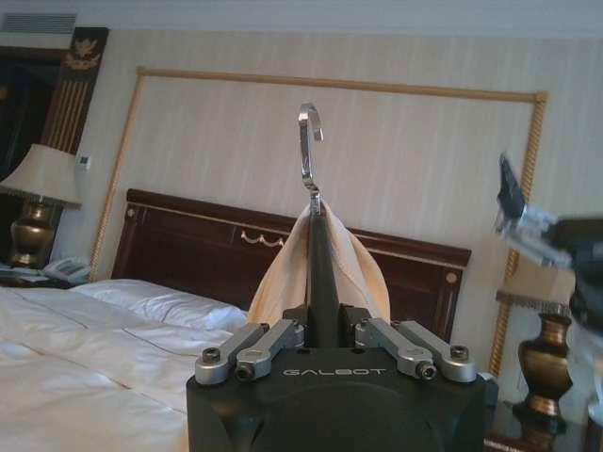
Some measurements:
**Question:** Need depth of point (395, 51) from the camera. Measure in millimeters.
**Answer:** 1981

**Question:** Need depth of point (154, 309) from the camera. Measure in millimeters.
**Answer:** 1669

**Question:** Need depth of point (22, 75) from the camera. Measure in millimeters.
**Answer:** 3016

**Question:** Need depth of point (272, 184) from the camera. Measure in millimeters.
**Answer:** 2065

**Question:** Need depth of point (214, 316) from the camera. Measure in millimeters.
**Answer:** 1683

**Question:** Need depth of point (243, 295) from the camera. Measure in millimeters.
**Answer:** 1972

